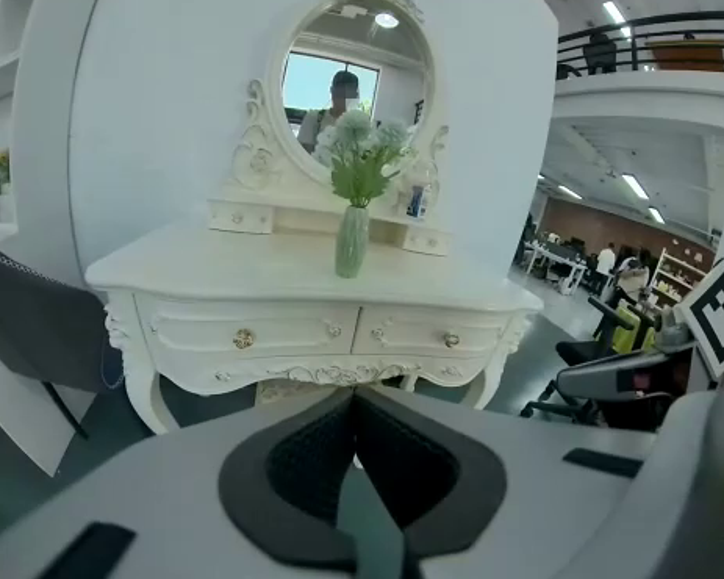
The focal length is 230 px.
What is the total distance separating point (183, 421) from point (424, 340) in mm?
982

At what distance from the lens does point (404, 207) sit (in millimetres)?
714

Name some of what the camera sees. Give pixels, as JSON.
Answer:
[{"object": "oval mirror", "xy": [354, 72]}]

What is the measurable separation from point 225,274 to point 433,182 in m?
0.702

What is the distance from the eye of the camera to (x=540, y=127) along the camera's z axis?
805 millimetres

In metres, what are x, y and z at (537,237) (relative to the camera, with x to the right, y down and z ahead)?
(4.769, -1.350, 5.533)

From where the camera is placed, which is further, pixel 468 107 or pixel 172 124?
pixel 468 107

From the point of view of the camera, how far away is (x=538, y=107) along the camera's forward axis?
75.5cm

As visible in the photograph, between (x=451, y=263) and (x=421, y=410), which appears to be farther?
(x=451, y=263)

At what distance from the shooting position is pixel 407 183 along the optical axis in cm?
71.6

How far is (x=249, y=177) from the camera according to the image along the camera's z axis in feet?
1.940

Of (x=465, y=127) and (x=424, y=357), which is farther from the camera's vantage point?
(x=465, y=127)

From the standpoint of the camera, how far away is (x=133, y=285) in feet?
0.898

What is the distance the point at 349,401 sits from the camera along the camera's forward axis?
0.099 metres

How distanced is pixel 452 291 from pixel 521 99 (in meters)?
0.957

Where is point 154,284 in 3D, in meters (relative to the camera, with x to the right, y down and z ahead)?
(-0.314, -0.004, 0.284)

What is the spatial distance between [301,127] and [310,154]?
86 millimetres

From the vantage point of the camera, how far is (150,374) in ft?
1.225
